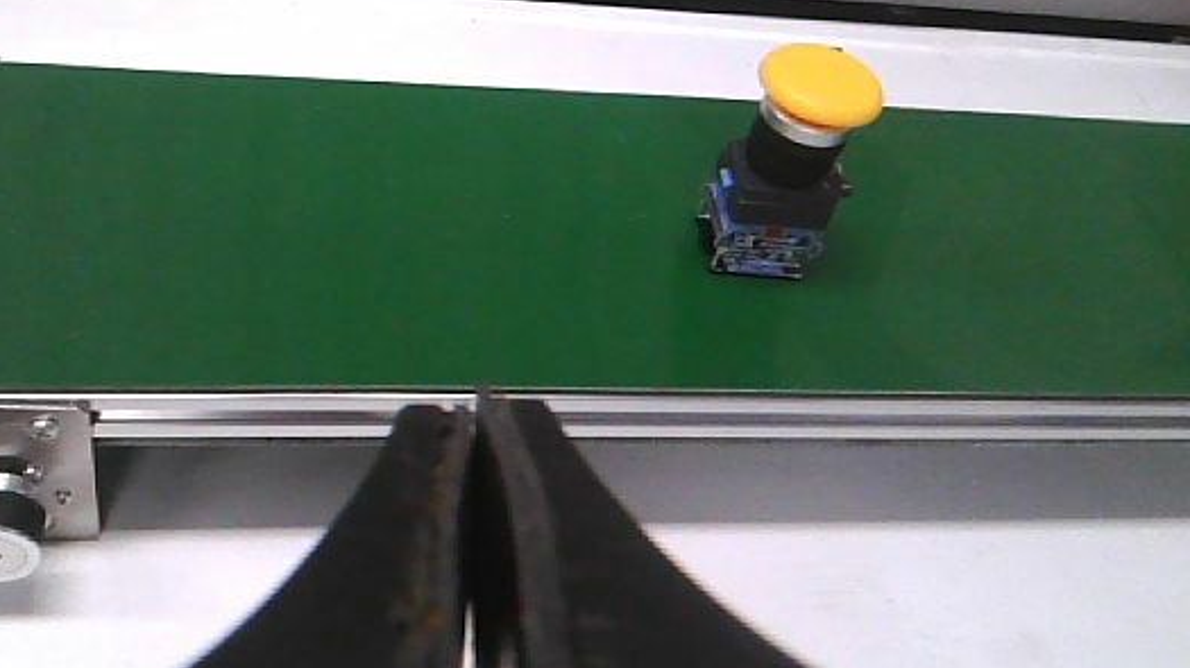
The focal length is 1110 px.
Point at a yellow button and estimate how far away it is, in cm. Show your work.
Position in the image: (830, 89)
Opposite edges: (762, 86), (880, 86)
Apparent span = 880 - 762 = 118 px
Physical span: about 3.5 cm
Depth = focal length * physical span / apparent span = 1110 * 3.5 / 118 = 32.9 cm
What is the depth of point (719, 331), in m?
0.358
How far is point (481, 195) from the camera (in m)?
0.391
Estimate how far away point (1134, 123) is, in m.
0.482
